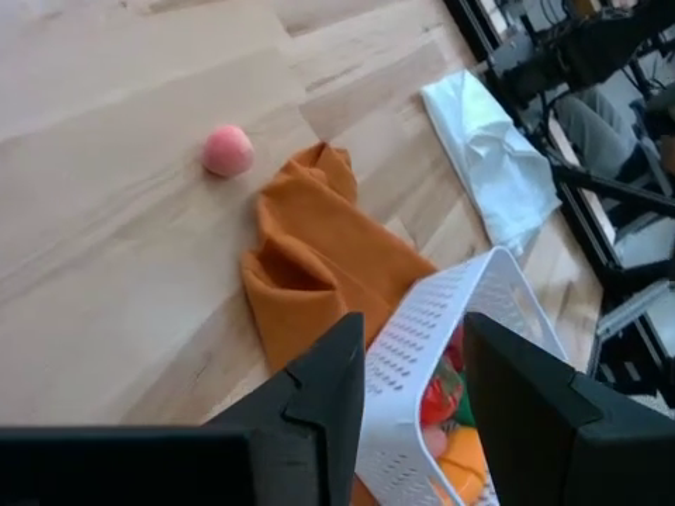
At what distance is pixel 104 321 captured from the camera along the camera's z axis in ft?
0.822

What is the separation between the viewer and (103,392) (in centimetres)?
24.1

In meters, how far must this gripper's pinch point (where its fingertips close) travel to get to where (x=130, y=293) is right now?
0.205

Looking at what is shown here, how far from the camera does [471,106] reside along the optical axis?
54.8 cm

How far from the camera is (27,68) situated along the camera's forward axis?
26.2 cm

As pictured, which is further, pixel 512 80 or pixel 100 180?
pixel 512 80

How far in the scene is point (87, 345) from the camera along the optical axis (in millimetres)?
242

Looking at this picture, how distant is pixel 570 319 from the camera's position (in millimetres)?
613

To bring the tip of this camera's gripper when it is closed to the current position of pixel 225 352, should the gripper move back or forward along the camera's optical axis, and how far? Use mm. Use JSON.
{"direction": "forward", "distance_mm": 179}

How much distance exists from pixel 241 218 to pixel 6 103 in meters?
0.137

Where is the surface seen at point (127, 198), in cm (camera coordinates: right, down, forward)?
(-12.1, -3.1, 27.6)

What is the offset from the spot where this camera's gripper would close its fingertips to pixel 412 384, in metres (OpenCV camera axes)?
(0.023, 0.055, 0.147)

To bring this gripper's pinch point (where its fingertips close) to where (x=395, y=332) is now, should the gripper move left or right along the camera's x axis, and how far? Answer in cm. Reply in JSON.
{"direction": "right", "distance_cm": 2.3}

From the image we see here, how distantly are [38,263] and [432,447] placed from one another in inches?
10.54

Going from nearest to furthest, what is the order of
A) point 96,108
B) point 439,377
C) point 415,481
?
1. point 415,481
2. point 96,108
3. point 439,377

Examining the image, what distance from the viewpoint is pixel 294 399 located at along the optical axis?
0.214 ft

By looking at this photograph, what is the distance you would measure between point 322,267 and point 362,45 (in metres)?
0.290

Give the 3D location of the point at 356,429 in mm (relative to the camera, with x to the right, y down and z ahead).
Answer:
(4, 35, 90)

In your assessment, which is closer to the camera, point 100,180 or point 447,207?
point 100,180

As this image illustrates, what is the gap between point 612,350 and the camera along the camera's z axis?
0.774 meters

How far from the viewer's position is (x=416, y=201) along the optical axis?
1.497 feet

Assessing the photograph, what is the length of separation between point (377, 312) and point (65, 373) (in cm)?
20.7

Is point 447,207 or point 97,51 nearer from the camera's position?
point 97,51

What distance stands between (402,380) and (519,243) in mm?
345

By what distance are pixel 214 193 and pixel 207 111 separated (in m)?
0.062

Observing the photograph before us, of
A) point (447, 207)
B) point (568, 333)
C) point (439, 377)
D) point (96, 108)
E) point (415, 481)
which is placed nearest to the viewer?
point (415, 481)

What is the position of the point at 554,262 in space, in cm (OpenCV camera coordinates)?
(31.4, 1.3, 63.2)
